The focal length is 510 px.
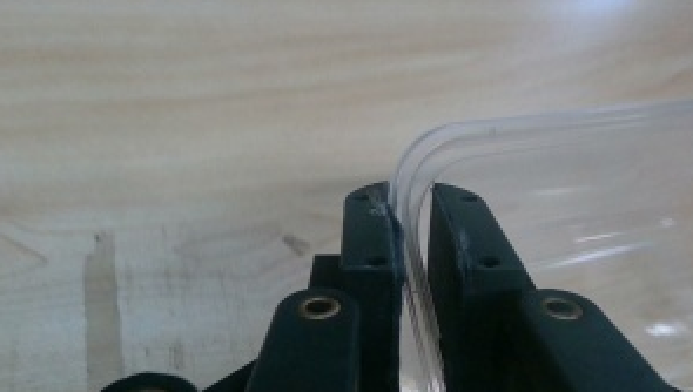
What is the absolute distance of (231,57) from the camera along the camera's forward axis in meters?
0.218

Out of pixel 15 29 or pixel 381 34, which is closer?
pixel 15 29

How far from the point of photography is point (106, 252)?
16.6 cm

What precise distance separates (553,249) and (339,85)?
112 millimetres

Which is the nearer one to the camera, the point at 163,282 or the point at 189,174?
the point at 163,282

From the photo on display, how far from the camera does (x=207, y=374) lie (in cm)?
15.3

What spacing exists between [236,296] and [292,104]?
0.278 ft

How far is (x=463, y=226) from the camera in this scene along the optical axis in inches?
3.61

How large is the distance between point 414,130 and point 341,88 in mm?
36

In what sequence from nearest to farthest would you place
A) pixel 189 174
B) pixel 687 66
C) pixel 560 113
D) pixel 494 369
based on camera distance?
pixel 494 369
pixel 189 174
pixel 560 113
pixel 687 66

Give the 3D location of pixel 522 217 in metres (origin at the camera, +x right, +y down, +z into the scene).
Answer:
(0.072, 0.009, 0.206)

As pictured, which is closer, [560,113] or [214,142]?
[214,142]

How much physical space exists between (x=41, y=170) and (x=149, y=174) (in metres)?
0.035

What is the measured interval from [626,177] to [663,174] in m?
0.021

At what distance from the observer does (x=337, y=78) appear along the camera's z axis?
0.224 metres

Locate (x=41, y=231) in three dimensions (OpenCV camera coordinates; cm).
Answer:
(-9.8, 1.1, 16.6)

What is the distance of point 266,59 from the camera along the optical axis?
221 millimetres

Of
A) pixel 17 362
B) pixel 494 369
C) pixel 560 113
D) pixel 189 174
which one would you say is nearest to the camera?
pixel 494 369

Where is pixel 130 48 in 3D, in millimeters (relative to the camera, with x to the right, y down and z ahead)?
(-87, -60, 210)

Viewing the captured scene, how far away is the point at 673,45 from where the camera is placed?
286 mm

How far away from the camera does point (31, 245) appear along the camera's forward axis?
163 millimetres

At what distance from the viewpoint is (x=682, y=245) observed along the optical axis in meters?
0.214
